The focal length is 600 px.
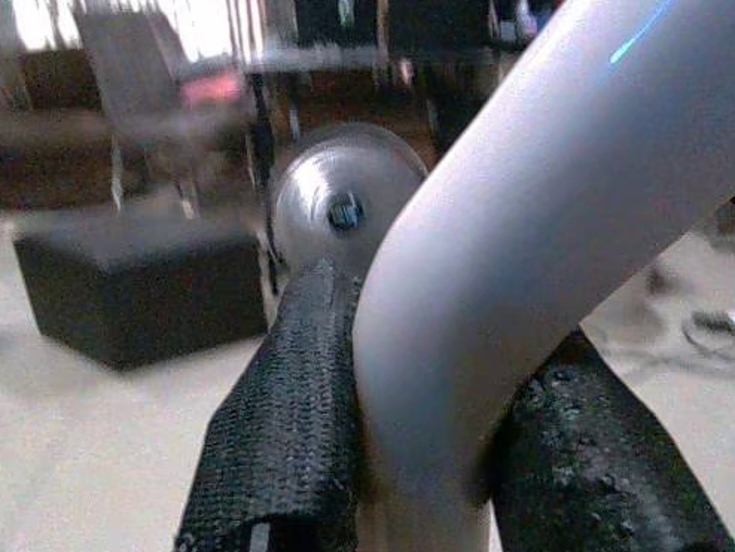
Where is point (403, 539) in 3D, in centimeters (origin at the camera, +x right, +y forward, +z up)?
(0.5, 7.8, -3.4)

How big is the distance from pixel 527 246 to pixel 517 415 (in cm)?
1.9

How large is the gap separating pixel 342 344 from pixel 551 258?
2.6 cm

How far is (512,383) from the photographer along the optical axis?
6.6 cm

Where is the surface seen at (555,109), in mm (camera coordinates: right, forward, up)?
(19, 59, 17)

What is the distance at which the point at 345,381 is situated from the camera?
6.7cm

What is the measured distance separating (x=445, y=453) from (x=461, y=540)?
0.017 metres

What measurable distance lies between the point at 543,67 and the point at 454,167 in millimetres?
14

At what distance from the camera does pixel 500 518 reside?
0.232 feet

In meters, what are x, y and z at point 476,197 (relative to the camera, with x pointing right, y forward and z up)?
(0.011, 0.062, 0.008)

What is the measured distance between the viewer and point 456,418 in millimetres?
68

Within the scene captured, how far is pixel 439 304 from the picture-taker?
0.207ft

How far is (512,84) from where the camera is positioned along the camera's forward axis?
0.064 metres

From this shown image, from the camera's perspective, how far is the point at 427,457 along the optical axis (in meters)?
0.071

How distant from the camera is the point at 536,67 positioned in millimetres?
62

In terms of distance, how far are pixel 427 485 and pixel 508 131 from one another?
4.2cm

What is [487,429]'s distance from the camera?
0.069m

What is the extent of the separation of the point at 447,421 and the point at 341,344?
0.015m
